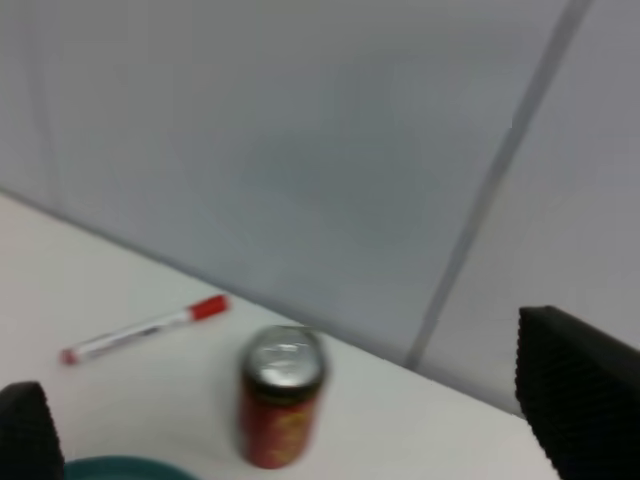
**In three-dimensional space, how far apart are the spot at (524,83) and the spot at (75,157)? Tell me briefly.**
Somewhere around 395 millimetres.

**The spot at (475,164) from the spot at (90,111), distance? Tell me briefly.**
Close to 316 millimetres.

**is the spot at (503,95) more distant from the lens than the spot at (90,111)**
no

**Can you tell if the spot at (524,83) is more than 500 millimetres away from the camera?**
no

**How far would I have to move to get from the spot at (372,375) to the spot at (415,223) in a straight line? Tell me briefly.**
roughly 151 millimetres

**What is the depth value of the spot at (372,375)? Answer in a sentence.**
That's 510 millimetres.

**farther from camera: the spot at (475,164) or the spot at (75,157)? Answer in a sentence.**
My answer is the spot at (75,157).

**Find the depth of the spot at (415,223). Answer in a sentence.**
I'd estimate 431 millimetres.

